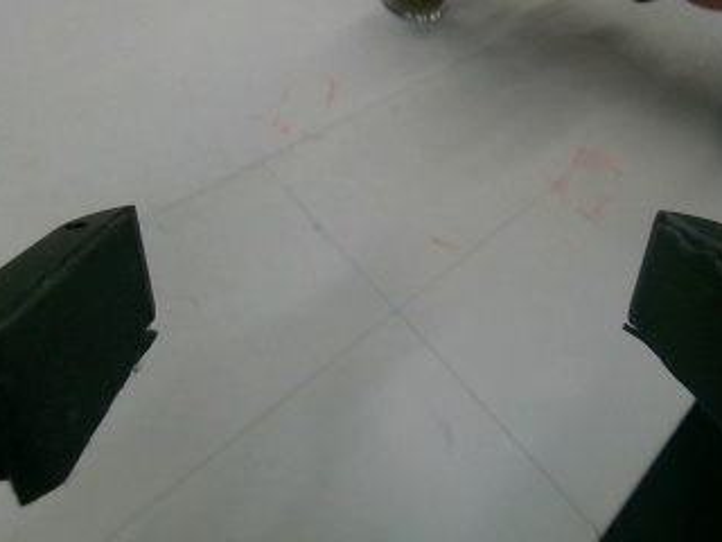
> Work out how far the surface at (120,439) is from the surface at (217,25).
213 mm.
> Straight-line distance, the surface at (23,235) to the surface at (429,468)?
174 mm.
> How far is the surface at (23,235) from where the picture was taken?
185 mm.
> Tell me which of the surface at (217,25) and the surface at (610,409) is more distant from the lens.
The surface at (217,25).
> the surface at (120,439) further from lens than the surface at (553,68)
No.
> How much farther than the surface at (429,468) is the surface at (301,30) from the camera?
100 mm.
